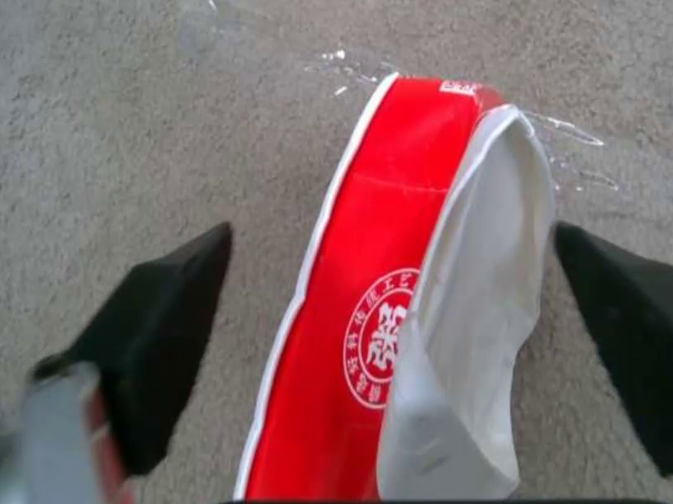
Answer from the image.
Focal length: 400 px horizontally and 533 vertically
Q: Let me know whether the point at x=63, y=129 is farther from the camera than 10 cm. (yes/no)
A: Yes.
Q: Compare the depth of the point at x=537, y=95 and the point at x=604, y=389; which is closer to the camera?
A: The point at x=604, y=389.
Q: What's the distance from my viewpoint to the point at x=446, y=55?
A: 19.7 cm.
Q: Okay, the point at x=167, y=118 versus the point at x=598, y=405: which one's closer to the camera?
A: The point at x=598, y=405.
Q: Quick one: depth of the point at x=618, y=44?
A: 18.4 cm.
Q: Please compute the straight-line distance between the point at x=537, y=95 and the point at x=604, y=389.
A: 10.2 cm.
